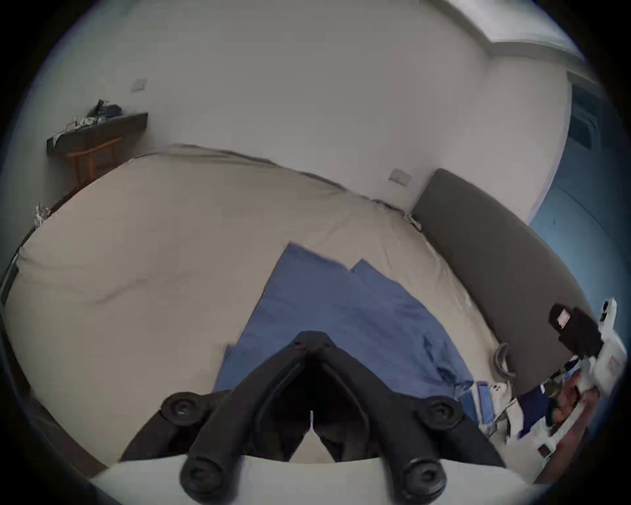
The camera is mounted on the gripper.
Weighing pixel column 213, row 337 against pixel column 195, row 376 for camera distance, the nearer is pixel column 195, row 376.
The camera is separated from pixel column 436, row 126 by 95.3 centimetres.
The distance from the camera to pixel column 374, row 180 is 125.7 centimetres.
In the real scene, pixel column 176, row 207 and pixel column 195, row 376 are separated by 49.3 centimetres, point to point.
The distance from the camera to pixel column 176, row 207 is 47.1 centimetres.
